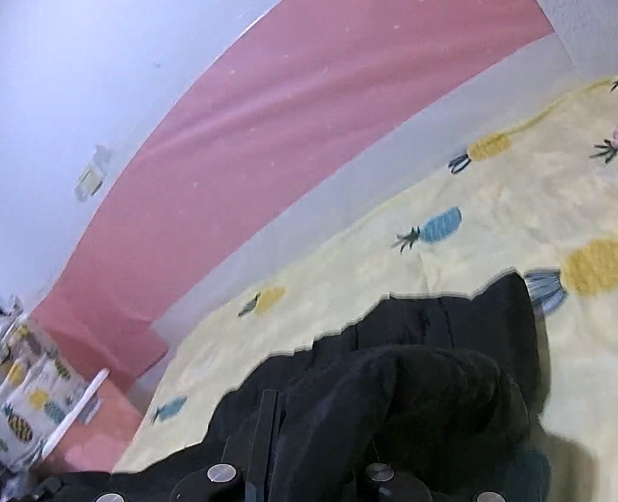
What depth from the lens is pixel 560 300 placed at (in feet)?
1.157

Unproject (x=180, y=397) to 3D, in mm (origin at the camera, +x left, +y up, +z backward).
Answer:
(362, -402, -925)

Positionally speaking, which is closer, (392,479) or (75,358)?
(392,479)

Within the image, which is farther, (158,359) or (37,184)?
(158,359)

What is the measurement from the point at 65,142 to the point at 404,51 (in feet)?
3.624

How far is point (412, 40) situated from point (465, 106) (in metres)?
0.209

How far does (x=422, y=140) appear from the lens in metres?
0.878

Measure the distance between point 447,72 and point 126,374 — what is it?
1771mm

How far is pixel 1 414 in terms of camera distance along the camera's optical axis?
2.532 ft

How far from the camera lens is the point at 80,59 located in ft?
2.939

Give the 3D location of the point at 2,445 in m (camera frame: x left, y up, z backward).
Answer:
(1.043, -0.596, -0.770)

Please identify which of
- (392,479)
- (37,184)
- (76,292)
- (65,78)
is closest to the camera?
(392,479)

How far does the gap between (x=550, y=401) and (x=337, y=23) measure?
87.4cm

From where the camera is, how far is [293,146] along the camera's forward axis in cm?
94.9

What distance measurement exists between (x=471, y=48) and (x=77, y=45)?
44.77 inches

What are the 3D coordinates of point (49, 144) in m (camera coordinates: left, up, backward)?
(0.926, 0.432, -1.055)

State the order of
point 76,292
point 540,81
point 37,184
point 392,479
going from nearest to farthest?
point 392,479 → point 540,81 → point 37,184 → point 76,292

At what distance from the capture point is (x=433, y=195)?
833mm

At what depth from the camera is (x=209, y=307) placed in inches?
49.68

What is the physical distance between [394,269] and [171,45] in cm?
83.7

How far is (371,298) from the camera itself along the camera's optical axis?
69.5cm

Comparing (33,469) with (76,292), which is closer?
(33,469)

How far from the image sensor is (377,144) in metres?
0.907
